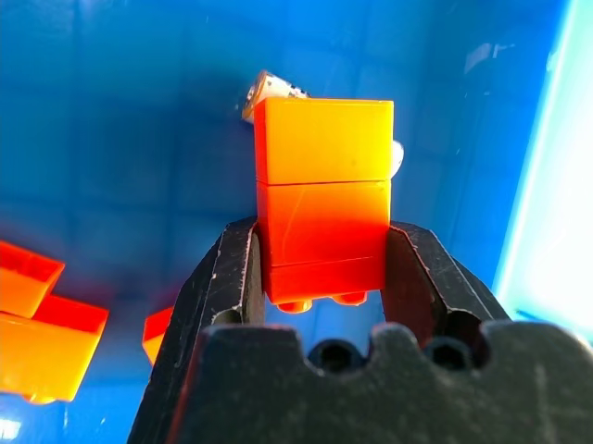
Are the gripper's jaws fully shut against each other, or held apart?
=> Held apart
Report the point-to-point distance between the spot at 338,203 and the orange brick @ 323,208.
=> 0.4 centimetres
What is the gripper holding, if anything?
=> Stacked toy bricks
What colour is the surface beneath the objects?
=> The surface is blue.
